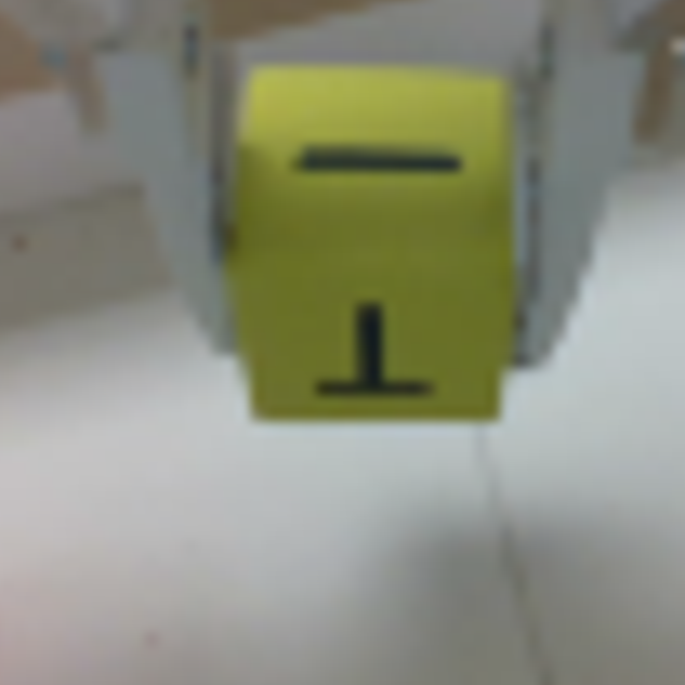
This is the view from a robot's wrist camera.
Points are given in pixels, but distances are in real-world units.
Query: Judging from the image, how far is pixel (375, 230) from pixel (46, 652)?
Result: 12.1 cm
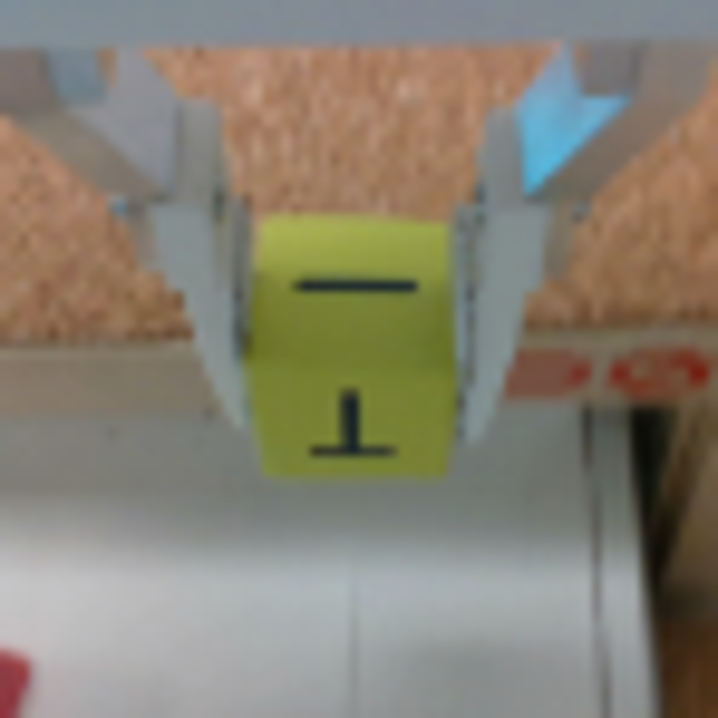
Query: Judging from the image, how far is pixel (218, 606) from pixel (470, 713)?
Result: 8.5 cm
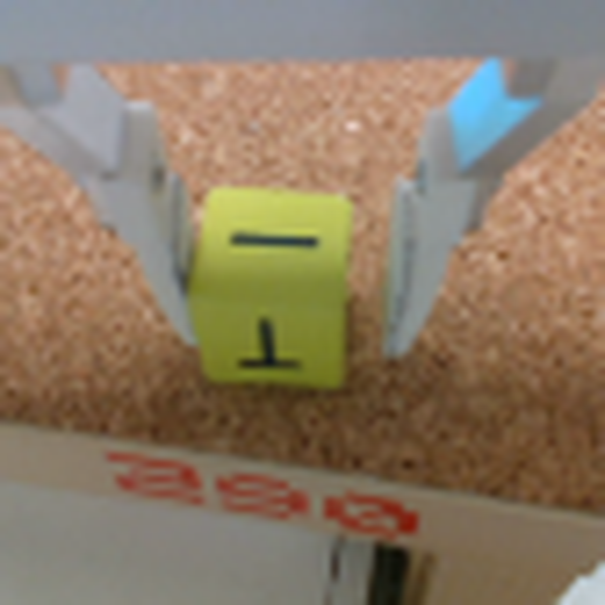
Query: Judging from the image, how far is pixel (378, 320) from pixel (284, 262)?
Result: 4.2 cm
